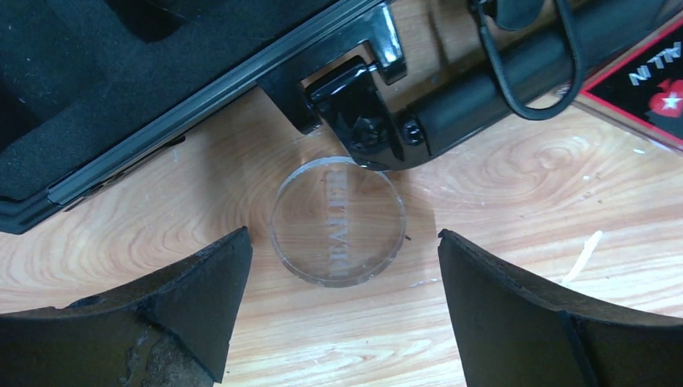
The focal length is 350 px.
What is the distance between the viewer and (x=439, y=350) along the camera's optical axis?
0.595 ft

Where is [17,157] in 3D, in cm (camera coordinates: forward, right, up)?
(8.6, -8.3, 1.0)

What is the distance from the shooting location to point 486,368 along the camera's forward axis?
101mm

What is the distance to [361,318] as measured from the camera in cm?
17.1

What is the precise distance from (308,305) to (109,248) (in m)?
0.091

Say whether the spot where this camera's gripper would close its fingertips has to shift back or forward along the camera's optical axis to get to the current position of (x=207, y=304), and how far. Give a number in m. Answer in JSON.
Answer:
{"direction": "back", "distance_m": 0.047}

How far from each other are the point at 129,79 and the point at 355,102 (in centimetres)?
5.6

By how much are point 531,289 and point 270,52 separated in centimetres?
8.6

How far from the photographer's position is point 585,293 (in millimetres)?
176

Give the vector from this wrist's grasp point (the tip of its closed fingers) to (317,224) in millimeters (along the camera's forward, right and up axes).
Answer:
(4, -12, 5)

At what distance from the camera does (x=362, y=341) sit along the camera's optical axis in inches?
6.93

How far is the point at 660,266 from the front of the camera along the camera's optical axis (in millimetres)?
174

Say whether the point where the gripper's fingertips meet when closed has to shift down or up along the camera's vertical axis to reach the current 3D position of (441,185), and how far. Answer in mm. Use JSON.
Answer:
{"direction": "up", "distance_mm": 22}

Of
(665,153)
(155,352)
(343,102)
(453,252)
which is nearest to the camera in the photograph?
(155,352)

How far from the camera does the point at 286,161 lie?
14.4 cm

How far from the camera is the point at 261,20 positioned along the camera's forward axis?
0.078 meters

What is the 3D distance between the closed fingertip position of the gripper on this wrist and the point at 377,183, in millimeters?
27

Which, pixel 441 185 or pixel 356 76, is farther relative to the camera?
pixel 441 185

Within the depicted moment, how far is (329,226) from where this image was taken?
0.504ft

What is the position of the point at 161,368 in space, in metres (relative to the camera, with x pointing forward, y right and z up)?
(0.077, -0.042, -0.038)

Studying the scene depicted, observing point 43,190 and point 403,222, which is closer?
point 43,190

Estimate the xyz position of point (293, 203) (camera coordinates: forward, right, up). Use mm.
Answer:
(149, -23, -3)

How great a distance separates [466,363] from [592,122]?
113mm

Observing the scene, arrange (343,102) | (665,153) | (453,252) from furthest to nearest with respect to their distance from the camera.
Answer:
(665,153) → (453,252) → (343,102)

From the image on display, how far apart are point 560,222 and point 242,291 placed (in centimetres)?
14.5

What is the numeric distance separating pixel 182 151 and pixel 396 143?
0.085m

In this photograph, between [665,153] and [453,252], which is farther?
[665,153]
